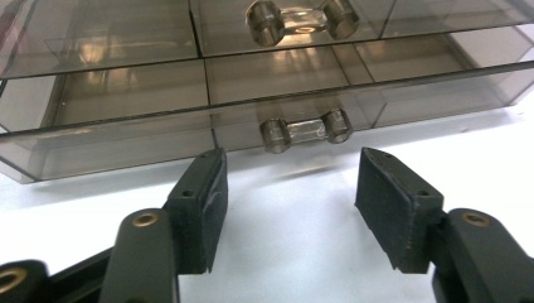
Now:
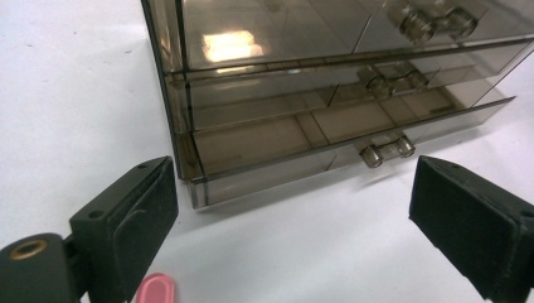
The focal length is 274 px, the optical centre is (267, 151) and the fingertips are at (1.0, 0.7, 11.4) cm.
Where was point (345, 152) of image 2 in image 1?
[240, 126]
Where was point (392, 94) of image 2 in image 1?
[281, 37]
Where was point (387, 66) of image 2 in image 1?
out of view
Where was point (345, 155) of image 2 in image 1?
[240, 132]
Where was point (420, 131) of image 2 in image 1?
[375, 104]
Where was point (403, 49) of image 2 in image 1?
out of view
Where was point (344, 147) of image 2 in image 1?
[232, 115]
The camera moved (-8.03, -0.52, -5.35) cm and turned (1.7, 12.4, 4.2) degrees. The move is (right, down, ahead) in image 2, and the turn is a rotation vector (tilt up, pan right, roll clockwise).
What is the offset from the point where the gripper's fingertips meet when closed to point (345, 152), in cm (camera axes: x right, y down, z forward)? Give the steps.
Match in image 1: (240, 126)
Lens distortion: small
Corrected for the turn = (240, 126) rotated by (-1.7, -12.4, -4.2) degrees = (176, 138)
Disparity in x = 176 - 345 = -169 px
Pixels from centre = 176 - 267 = -91 px
Depth = (focal length * move right - pixels from centre * move ahead) / disparity = (274 * (-8.03) - (-91) * (-5.35)) / (-169) = (-2200.22 - 486.85) / (-169) = -2687.07 / (-169) = 15.9 cm
Right of the camera = (x - centre x) * depth / focal length = (345 - 267) * 15.9 / 274 = 4.5 cm
Down from the camera = (y - centre y) * depth / focal length = (152 - 151) * 15.9 / 274 = 0.1 cm
Offset = (right, down, depth) - fingertips = (4.5, 0.1, 15.9) - (1.0, 0.7, 11.4) = (3.5, -0.6, 4.5) cm
Would closing now pinch that exact spot? no
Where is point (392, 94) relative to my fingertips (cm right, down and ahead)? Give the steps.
Match in image 1: (281, 37)
Lens distortion: small
Corrected for the turn = (281, 37) rotated by (-1.7, -12.4, -4.2) degrees = (213, 46)
Disparity in x = 213 - 392 = -179 px
Pixels from centre = 213 - 267 = -54 px
Depth = (focal length * move right - pixels from centre * move ahead) / disparity = (274 * (-8.03) - (-54) * (-5.35)) / (-179) = (-2200.22 - 288.9) / (-179) = -2489.12 / (-179) = 13.9 cm
Right of the camera = (x - centre x) * depth / focal length = (392 - 267) * 13.9 / 274 = 6.3 cm
Down from the camera = (y - centre y) * depth / focal length = (94 - 151) * 13.9 / 274 = -2.9 cm
Offset = (right, down, depth) - fingertips = (6.3, -2.9, 13.9) - (1.0, 0.7, 11.4) = (5.3, -3.6, 2.5) cm
Would closing now pinch that exact spot? no
